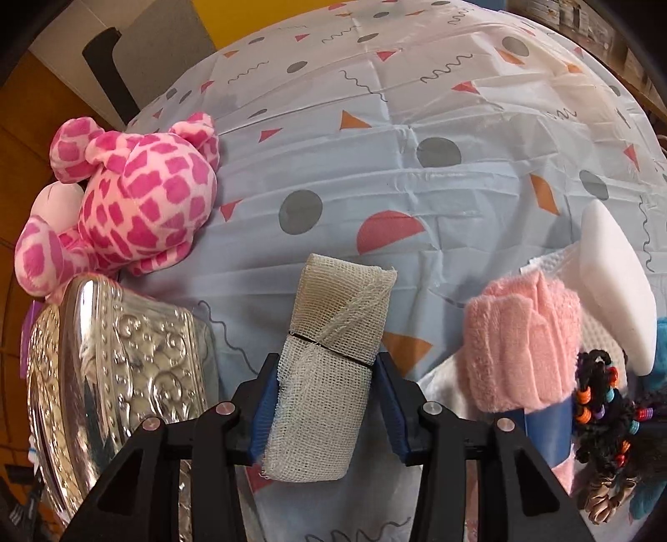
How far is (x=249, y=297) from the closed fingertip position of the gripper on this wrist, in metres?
0.063

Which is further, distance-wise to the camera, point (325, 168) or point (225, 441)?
point (325, 168)

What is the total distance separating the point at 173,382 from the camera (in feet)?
0.327

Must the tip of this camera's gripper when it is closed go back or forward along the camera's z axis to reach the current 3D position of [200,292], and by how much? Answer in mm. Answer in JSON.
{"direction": "forward", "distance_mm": 36}

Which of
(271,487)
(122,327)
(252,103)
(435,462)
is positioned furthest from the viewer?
(252,103)

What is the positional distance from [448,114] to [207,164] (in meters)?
0.183

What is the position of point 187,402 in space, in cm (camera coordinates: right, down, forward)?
(-6.8, 5.4, 10.3)

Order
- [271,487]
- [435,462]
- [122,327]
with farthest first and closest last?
[271,487] → [122,327] → [435,462]

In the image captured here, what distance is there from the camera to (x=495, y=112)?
12.3 cm

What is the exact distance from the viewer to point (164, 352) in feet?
0.331

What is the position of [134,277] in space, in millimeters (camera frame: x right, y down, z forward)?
(-183, -13, 193)

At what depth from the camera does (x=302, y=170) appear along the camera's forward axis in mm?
173

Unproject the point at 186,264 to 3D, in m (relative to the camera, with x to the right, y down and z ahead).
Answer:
(-0.109, -0.021, 0.177)

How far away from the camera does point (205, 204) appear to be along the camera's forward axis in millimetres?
157

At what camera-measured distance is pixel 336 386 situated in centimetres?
10.3

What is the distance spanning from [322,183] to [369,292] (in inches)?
3.62

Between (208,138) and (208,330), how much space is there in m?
0.149

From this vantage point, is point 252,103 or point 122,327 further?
point 252,103

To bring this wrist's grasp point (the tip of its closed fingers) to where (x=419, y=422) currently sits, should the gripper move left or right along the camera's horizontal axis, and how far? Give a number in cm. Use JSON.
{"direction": "right", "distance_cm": 2.8}

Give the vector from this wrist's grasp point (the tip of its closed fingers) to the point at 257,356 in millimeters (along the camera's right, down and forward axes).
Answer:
(-41, 1, 12)

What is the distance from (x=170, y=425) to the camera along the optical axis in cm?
6.6

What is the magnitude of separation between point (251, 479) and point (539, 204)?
240 millimetres

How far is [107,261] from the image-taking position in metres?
0.147

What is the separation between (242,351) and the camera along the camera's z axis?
14.4 cm

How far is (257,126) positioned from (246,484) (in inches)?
12.01

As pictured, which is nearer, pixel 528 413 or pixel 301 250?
pixel 528 413
